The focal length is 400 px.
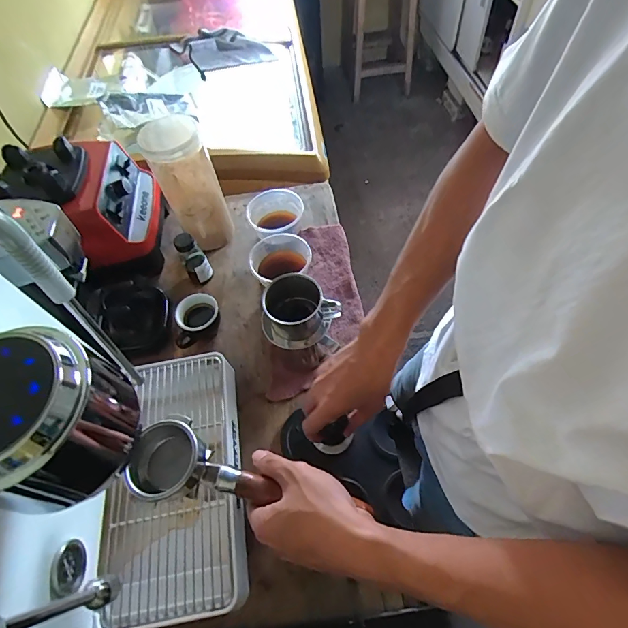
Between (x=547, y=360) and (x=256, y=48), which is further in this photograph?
(x=256, y=48)

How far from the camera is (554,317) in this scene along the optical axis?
0.245 metres

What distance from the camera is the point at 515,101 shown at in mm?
309

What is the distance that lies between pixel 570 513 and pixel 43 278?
0.428 m

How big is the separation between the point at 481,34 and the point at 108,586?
7.776ft

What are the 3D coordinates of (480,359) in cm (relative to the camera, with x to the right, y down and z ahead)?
(13.3, 3.6, 31.7)

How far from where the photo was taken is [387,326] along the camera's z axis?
0.400 m

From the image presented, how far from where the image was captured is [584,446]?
0.773ft

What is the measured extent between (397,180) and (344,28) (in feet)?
3.096

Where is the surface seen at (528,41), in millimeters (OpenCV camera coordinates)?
(159, -202, 295)

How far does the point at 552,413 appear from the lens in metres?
0.248

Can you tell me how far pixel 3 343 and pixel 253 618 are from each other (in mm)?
391

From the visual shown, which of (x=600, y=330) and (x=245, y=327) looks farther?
(x=245, y=327)

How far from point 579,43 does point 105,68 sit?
1.282 meters

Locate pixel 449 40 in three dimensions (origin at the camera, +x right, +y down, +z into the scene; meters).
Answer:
(0.744, -1.498, 2.172)

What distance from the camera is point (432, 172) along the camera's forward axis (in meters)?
2.017

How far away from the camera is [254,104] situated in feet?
4.223

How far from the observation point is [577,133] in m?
0.226

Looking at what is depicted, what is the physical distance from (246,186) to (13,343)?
0.675 meters

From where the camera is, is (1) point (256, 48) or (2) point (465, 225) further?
(1) point (256, 48)

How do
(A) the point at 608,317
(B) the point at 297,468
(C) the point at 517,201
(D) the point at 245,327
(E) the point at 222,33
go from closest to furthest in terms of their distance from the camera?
1. (A) the point at 608,317
2. (C) the point at 517,201
3. (B) the point at 297,468
4. (D) the point at 245,327
5. (E) the point at 222,33

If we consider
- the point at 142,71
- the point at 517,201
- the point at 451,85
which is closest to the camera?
the point at 517,201

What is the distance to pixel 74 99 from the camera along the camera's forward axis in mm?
930
